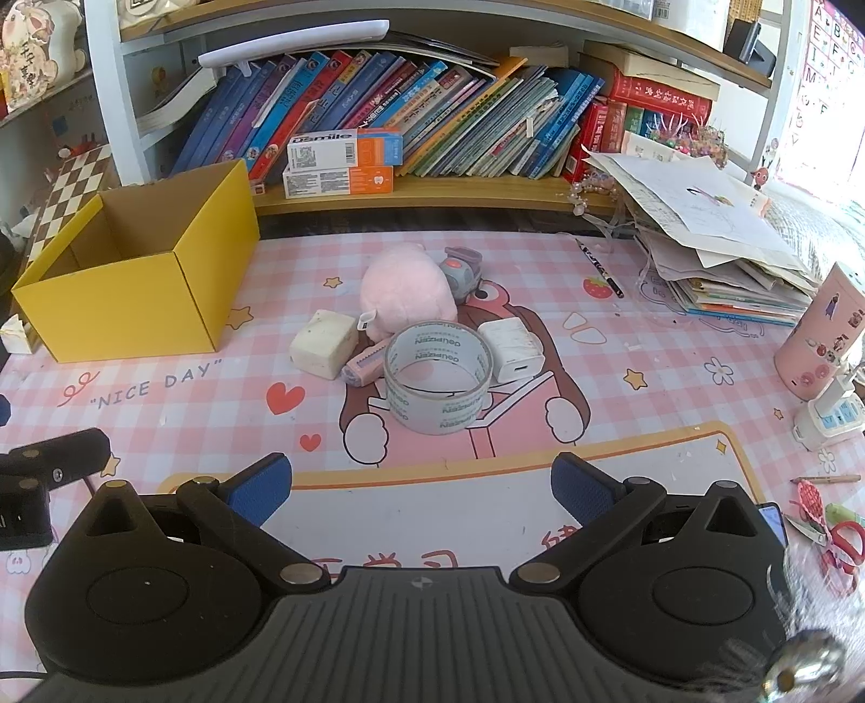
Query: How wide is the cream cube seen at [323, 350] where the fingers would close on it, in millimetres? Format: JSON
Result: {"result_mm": 47}
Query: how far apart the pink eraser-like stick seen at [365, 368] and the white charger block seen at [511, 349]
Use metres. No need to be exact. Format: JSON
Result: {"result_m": 0.12}
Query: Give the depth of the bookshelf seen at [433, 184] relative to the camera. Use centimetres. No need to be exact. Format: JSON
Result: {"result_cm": 52}
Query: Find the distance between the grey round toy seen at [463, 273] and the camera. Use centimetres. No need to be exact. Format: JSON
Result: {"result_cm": 39}
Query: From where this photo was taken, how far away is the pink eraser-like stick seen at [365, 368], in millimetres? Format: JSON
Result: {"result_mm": 329}
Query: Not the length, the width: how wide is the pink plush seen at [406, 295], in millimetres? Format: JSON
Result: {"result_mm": 75}
